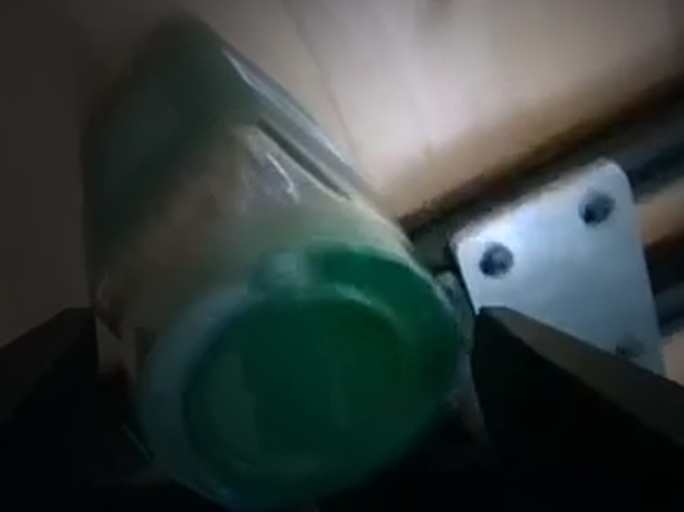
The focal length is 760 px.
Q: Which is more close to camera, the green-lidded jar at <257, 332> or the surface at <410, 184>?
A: green-lidded jar at <257, 332>
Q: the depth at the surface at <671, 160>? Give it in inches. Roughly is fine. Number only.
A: 9
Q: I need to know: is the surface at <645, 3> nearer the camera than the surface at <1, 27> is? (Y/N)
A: N
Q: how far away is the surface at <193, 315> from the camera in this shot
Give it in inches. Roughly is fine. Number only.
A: 4
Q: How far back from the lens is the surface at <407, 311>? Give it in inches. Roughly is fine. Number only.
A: 4
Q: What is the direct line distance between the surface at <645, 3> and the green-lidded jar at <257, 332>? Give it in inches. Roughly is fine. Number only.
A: 7
